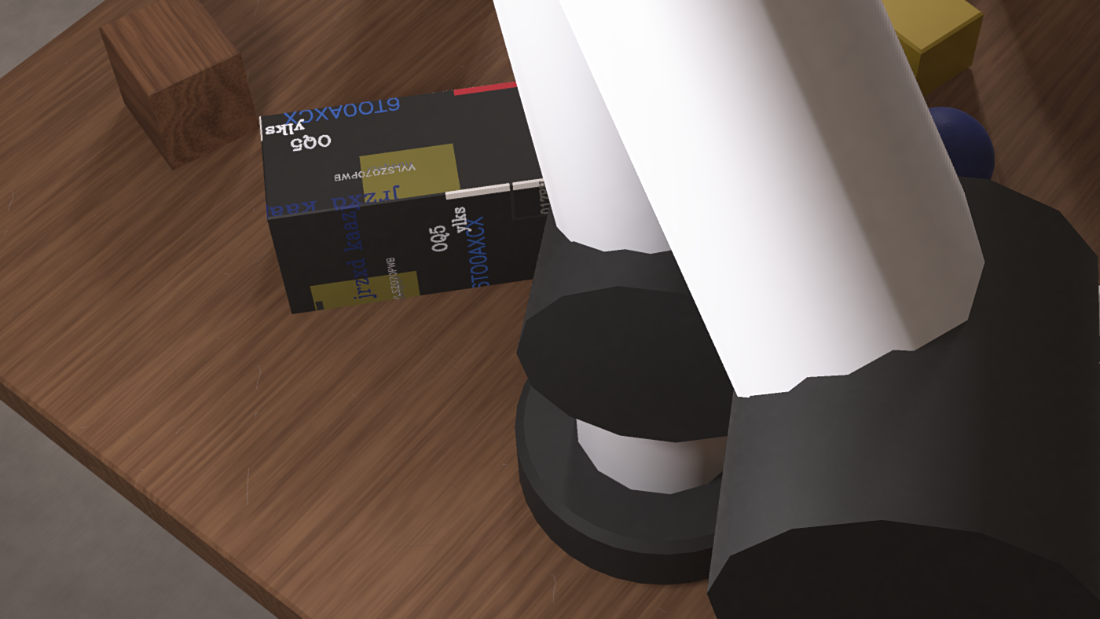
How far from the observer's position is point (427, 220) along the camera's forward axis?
0.76 meters

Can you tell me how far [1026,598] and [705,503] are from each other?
308 millimetres

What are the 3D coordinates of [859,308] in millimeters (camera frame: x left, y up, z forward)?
(-74, 0, 399)

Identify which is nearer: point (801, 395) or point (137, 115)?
point (801, 395)

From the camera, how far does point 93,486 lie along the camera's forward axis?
161.8 cm

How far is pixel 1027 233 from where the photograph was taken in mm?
425

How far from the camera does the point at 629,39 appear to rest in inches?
15.84

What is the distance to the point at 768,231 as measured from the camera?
0.40 metres

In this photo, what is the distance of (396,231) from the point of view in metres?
0.76

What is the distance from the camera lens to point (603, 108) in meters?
0.52

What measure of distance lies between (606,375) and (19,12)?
1604 mm

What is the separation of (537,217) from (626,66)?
0.37 meters

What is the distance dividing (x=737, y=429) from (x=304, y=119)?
402 millimetres

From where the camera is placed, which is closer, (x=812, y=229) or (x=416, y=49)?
(x=812, y=229)

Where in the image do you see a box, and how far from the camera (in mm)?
(403, 196), 748 mm

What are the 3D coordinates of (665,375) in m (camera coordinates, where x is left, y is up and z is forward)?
(-0.041, -0.023, 0.599)

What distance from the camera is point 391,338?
31.17 inches

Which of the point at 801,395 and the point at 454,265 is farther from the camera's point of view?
the point at 454,265
